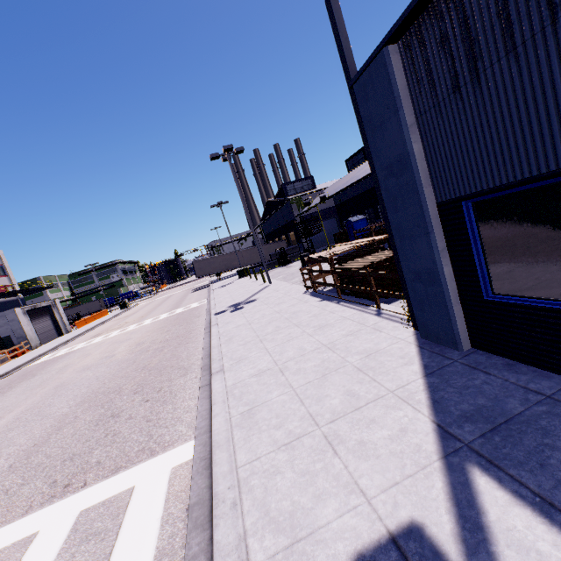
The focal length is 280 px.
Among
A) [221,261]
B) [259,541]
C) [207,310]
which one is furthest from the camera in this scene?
[221,261]

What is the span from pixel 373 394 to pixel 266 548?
2494 millimetres

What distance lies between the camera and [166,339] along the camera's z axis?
1487 cm

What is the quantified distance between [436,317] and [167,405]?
21.2ft

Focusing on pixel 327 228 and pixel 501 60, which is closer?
pixel 501 60

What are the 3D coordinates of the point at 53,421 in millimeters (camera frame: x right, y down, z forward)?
(-6866, 4263, 8500)

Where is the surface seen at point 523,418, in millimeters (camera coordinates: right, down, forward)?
(2729, 1549, 3146)

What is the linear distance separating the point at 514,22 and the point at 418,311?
13.7ft

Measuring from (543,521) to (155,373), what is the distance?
10053 millimetres

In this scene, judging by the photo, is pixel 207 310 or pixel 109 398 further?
pixel 207 310

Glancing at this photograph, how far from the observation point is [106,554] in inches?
137

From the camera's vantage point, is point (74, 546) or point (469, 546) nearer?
point (469, 546)

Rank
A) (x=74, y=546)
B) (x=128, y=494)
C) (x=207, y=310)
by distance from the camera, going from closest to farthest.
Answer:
(x=74, y=546) < (x=128, y=494) < (x=207, y=310)

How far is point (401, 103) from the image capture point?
4246 millimetres

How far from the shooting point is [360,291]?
29.0ft

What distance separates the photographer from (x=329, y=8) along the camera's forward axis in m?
5.23

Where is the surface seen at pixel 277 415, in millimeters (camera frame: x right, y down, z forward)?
(-51, 2256, 4672)

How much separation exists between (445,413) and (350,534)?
1.90m

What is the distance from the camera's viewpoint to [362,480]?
3.04m

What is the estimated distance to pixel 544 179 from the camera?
3041mm

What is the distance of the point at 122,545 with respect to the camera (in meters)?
3.53

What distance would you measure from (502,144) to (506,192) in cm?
57

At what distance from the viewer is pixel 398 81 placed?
4.21 metres
